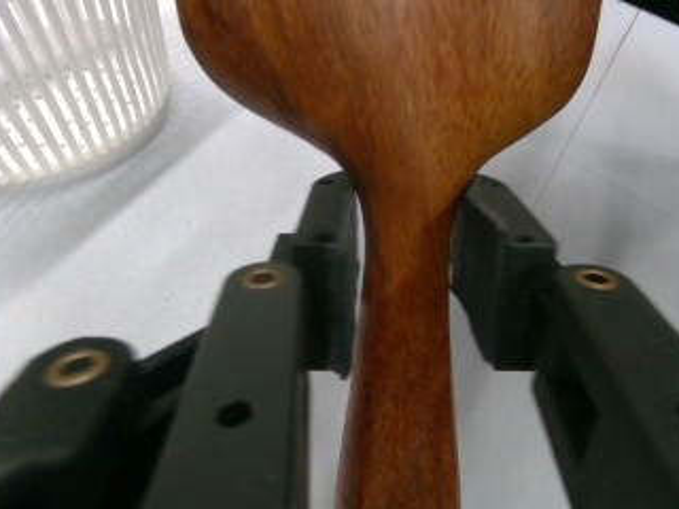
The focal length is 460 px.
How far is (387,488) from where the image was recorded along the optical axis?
76mm

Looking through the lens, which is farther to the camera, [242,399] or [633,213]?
[633,213]

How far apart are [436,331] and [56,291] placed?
6.63 inches

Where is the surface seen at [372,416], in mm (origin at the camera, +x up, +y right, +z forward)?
(-29, 6, 81)

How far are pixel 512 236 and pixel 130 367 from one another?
60mm

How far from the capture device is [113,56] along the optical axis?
0.196 metres

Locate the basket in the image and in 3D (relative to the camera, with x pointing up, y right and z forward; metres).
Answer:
(28, 85), at (0.062, -0.113, 0.176)

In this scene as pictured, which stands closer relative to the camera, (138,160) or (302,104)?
(302,104)

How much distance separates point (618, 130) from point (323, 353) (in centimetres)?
30.9

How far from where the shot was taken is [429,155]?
0.316 ft

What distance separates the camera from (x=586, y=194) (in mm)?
263

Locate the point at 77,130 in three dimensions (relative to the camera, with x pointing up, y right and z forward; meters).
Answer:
(0.053, -0.111, 0.204)

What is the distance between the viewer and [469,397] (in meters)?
0.188

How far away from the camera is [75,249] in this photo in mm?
203

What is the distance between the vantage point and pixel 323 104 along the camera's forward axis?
94 millimetres

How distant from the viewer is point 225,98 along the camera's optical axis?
26.4cm

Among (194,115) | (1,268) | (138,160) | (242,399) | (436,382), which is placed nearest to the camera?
(242,399)

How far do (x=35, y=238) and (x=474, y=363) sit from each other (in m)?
0.195
